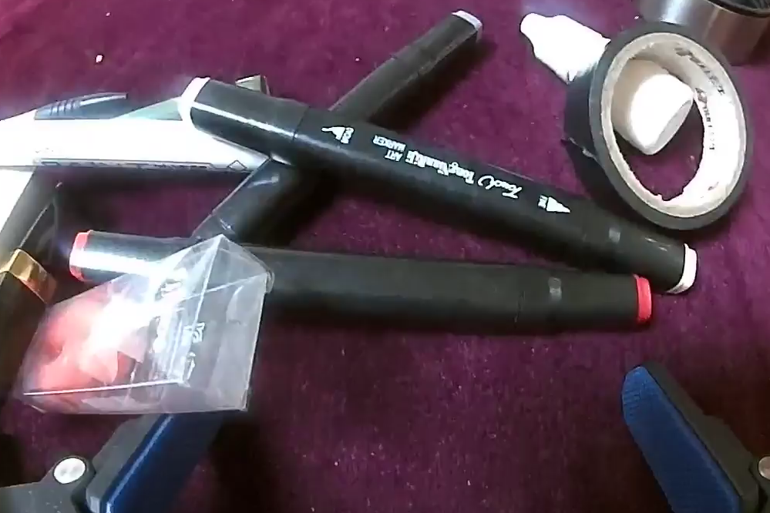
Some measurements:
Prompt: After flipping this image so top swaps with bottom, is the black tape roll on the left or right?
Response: right

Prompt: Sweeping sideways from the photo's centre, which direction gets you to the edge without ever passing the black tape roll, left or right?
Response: left

